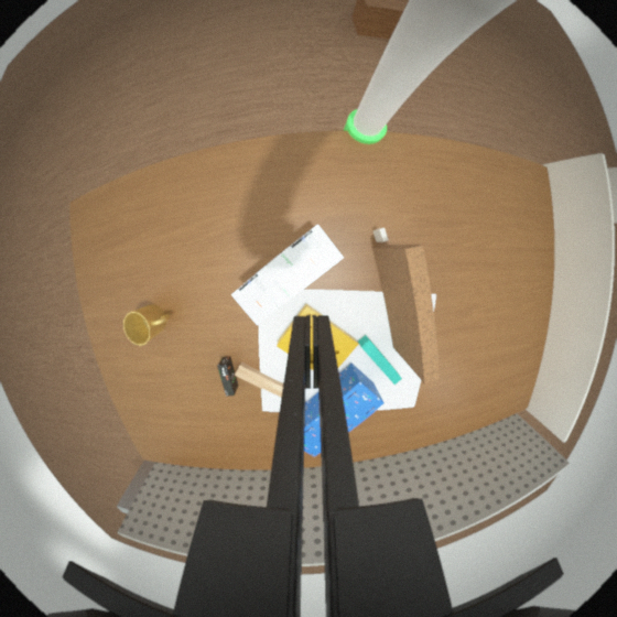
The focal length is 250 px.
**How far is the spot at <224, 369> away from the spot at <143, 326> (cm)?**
24.5

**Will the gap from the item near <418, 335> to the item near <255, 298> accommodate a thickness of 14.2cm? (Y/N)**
N.

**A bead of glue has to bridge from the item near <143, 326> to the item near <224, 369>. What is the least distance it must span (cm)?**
15.3

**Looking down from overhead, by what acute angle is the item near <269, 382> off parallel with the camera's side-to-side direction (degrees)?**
30

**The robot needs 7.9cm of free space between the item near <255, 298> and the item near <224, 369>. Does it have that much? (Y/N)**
Y.

